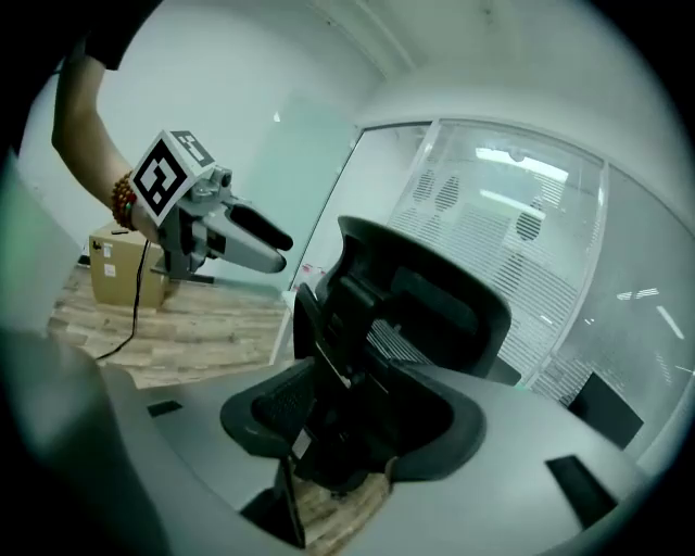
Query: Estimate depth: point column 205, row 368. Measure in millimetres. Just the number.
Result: 817
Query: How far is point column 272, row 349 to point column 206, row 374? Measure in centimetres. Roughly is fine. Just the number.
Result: 56
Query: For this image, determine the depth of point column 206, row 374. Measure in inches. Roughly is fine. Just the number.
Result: 31
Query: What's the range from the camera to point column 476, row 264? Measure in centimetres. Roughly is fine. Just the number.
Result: 79
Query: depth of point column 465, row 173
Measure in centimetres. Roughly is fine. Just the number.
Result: 85
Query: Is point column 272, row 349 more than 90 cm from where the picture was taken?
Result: Yep.
